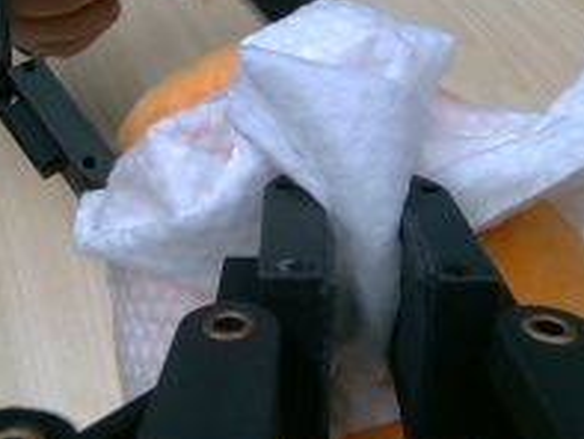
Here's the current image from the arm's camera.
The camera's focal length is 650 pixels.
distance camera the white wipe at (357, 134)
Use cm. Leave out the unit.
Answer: 8.4
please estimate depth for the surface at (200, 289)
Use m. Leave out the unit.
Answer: 0.094
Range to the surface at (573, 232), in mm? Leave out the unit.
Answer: 111
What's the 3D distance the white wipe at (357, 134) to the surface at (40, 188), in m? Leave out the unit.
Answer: 0.224
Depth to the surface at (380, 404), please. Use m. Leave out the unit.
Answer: 0.093
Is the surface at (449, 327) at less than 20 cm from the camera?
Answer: yes
